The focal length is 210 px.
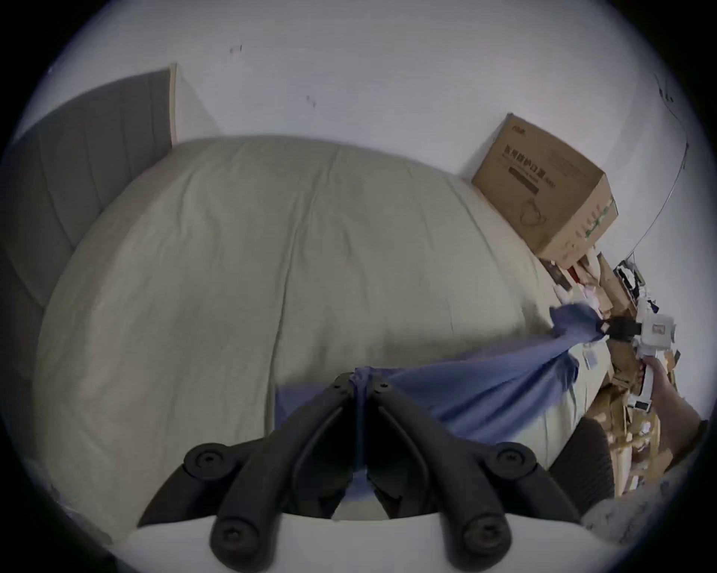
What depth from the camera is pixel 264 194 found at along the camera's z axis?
0.403 metres

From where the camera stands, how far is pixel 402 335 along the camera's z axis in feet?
0.947

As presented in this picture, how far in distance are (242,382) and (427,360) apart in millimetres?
235

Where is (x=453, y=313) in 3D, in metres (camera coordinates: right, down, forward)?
(0.163, 0.044, 0.342)

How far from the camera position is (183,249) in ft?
0.874

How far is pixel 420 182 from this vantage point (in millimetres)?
691

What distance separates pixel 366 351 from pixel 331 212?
294 millimetres

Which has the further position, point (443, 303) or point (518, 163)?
point (518, 163)

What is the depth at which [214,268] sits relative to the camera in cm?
26.5

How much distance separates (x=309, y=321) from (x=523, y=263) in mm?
706

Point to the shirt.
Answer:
(478,391)

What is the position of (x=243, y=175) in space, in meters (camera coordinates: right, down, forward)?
(-0.290, -0.281, 0.434)

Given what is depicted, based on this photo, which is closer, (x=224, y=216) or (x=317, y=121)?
(x=224, y=216)

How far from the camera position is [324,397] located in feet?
0.273

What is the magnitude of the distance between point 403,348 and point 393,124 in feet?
3.022

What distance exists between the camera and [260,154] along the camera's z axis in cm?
53.7

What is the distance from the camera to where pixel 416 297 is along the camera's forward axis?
339 mm

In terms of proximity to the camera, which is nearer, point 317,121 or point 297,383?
point 297,383
